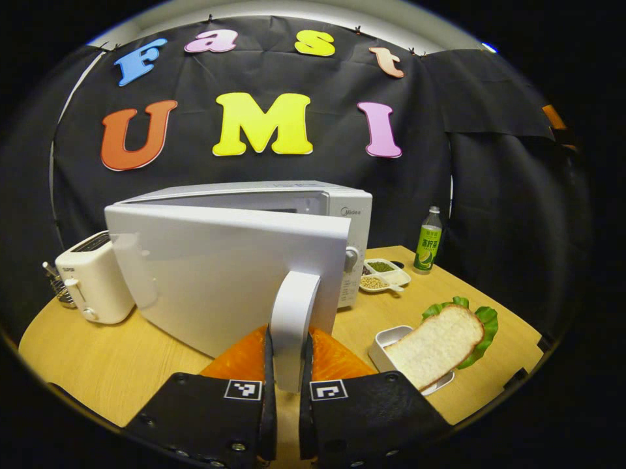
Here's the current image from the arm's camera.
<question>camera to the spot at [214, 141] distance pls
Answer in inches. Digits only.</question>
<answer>22.5</answer>
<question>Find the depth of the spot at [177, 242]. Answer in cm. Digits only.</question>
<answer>14.5</answer>
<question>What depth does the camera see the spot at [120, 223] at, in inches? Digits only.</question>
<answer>6.5</answer>
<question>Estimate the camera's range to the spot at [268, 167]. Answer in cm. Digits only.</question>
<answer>66.4</answer>
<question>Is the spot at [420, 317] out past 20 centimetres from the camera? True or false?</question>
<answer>true</answer>
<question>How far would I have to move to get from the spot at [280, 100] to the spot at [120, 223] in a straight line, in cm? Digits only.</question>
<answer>70.5</answer>
